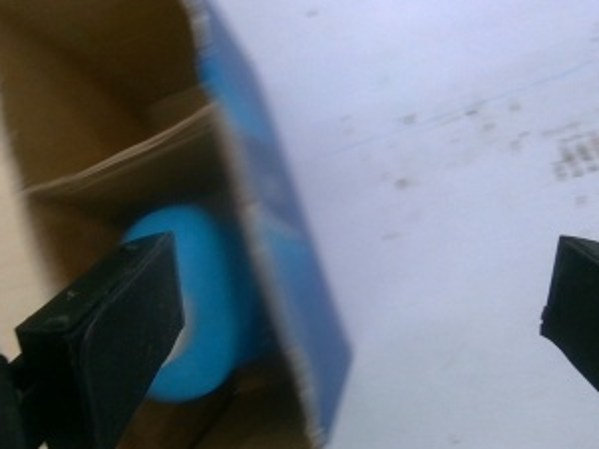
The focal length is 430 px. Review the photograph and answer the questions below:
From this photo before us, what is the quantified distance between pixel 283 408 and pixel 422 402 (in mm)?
118

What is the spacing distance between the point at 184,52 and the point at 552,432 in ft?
1.252

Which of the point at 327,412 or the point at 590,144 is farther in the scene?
the point at 590,144

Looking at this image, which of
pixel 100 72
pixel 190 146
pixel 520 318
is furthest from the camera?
pixel 520 318

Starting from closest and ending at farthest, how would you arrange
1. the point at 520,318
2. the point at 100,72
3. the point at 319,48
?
the point at 100,72
the point at 520,318
the point at 319,48

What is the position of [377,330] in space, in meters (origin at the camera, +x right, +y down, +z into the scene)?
(0.060, 0.082, 0.330)

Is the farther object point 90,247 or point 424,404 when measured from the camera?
point 424,404

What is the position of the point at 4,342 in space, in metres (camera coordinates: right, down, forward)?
(-0.263, 0.106, 0.396)

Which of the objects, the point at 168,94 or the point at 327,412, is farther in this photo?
the point at 168,94

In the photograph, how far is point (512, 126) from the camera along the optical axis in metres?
0.319

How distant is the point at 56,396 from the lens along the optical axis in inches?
2.50

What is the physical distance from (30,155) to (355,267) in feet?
0.727

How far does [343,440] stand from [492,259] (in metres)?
0.180

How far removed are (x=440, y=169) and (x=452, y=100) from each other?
55mm

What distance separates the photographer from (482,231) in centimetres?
32.0

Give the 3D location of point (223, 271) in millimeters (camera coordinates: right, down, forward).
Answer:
(-35, 22, 204)

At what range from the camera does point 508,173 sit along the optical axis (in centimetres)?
31.8

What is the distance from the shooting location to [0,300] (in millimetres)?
398

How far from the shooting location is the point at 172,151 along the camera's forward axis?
0.215 m

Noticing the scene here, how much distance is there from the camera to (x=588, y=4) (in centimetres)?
31.3

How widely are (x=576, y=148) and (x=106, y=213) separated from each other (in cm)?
32.5

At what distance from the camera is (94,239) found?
234 mm

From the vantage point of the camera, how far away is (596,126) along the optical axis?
309 millimetres
